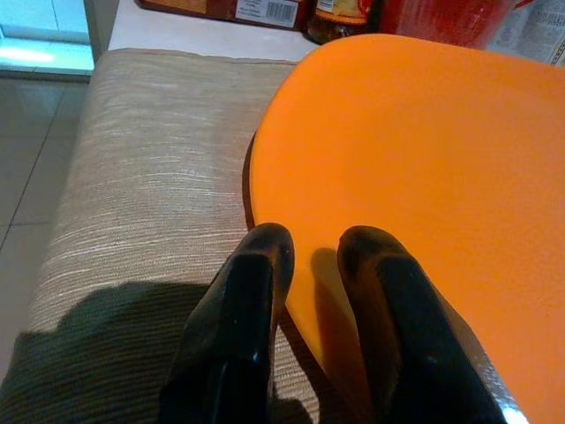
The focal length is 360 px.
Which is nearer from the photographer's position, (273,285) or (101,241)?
(273,285)

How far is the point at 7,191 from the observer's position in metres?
1.097

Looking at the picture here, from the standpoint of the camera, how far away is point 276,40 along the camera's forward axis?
352 mm

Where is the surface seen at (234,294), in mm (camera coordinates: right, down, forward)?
(-10, 16, 68)

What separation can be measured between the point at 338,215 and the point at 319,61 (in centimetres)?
10.3

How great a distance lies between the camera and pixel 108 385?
0.274ft

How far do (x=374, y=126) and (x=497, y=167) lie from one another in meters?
0.065

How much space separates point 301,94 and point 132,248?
4.47 inches

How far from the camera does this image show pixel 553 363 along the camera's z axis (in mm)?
107

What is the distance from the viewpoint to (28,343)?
0.297 ft

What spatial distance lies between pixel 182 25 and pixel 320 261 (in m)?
0.313

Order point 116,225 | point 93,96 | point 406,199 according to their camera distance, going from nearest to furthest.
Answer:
point 116,225
point 406,199
point 93,96

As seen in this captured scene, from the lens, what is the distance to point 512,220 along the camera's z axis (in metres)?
0.152

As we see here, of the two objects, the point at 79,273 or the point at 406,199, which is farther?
the point at 406,199

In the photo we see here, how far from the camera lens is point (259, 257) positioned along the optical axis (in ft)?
0.258

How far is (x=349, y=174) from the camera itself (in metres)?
0.155

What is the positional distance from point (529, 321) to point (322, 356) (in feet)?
0.245

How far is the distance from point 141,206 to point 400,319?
0.101 m

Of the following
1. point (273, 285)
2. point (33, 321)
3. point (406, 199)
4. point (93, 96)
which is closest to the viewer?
point (273, 285)

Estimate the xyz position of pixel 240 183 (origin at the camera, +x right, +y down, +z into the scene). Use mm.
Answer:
(-19, -12, 148)

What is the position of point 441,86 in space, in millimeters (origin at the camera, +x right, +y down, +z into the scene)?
(96, -77, 214)

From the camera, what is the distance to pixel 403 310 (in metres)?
0.064

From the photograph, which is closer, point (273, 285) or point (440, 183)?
point (273, 285)
